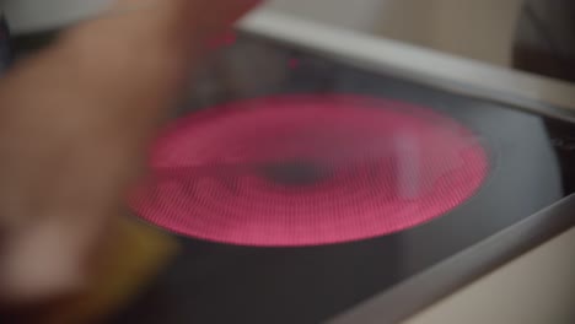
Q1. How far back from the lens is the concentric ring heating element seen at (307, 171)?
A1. 63 centimetres

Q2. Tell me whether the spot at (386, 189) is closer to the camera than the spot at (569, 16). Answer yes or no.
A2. yes

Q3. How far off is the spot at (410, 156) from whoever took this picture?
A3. 64 centimetres

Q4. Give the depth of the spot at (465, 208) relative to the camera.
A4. 58 centimetres

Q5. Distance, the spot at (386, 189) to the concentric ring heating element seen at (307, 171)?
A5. 5 centimetres

